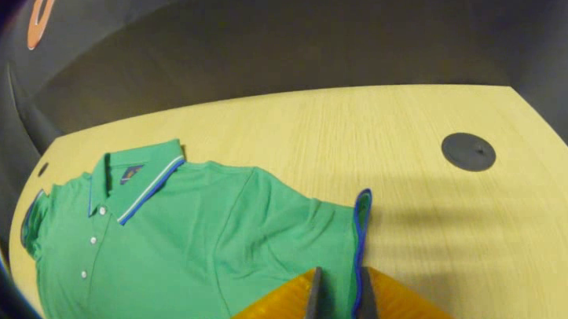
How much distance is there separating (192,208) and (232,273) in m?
0.076

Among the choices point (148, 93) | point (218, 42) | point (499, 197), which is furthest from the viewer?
point (148, 93)

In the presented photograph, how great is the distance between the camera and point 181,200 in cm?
21.5

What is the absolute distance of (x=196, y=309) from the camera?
0.137 meters

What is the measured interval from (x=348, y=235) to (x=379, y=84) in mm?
234

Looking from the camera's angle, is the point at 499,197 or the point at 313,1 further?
the point at 313,1

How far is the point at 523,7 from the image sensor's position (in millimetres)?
130

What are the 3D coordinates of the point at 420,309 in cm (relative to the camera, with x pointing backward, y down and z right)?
(-7.7, 7.4, 5.3)

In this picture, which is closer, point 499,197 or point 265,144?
point 499,197

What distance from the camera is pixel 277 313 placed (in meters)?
0.091

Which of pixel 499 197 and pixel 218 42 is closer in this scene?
pixel 499 197

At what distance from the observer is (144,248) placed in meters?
0.183

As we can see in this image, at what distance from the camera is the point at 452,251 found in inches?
4.71

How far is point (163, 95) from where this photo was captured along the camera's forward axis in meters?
0.360

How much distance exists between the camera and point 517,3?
0.131m

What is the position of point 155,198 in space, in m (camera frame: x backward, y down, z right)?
(-0.228, 0.043, -0.133)

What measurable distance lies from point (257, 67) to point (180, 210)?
212 mm

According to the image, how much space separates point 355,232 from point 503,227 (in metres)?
0.108

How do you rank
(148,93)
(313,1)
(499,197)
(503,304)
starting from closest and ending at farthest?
(503,304)
(499,197)
(313,1)
(148,93)

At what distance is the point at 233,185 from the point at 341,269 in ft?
0.394

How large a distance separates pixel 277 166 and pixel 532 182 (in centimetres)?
22.6

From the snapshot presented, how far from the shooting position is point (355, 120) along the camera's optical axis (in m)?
0.246

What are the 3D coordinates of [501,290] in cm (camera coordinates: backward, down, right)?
(-8.6, 9.2, 12.2)
